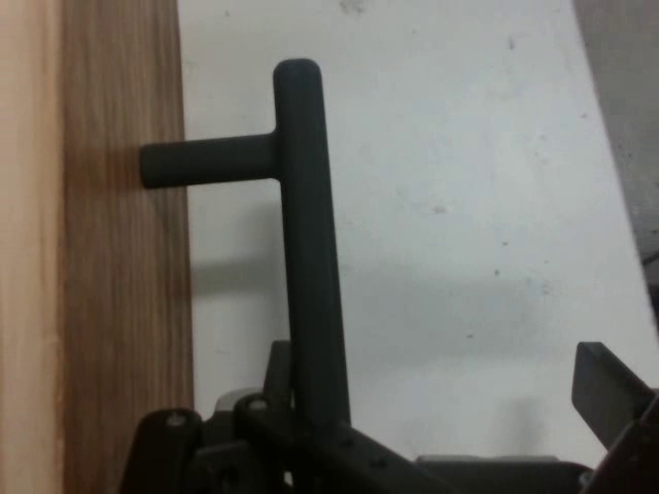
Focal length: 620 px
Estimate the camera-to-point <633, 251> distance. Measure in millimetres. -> I'd estimate 246 millimetres.
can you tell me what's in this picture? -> a dark bar handle sticks out from a wooden panel over a scuffed pale surface, with parts of a black gripper at the bottom of the view.
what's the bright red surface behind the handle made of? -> the surface isn't red, it's whitish
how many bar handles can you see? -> there's just one bar handle.
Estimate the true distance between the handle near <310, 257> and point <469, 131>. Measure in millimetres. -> About 135 millimetres, straight-line.
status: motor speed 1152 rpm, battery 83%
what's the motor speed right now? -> 1152 rpm
